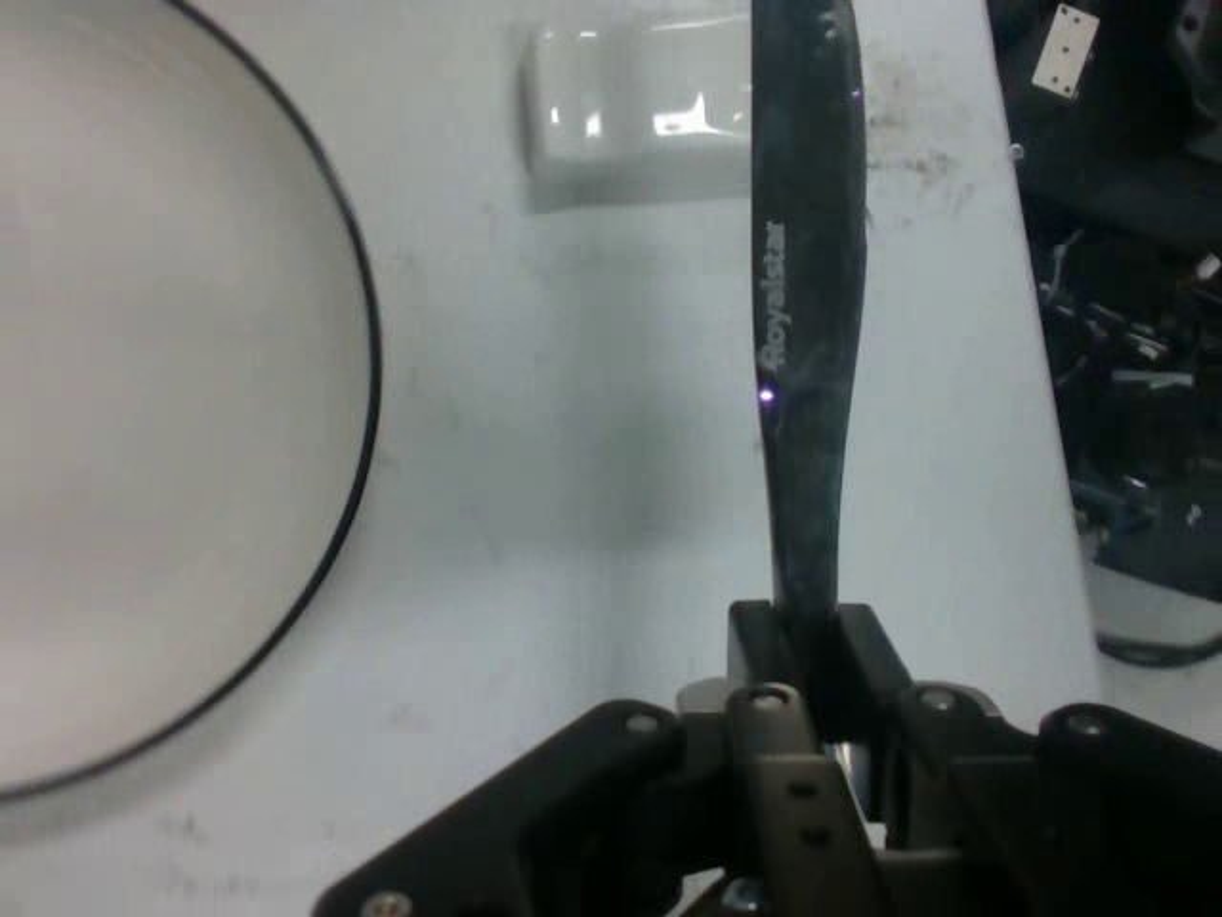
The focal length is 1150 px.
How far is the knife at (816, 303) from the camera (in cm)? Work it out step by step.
Physical size: about 1.5 cm
Edges: (753, 303), (862, 303)
Size in pixels = 862 - 753 = 109 px
Distance = focal length * physical size / size in pixels = 1150 * 1.5 / 109 = 15.8 cm
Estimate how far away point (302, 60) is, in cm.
26.4
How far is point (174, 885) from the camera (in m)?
0.26
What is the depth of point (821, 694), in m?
0.17
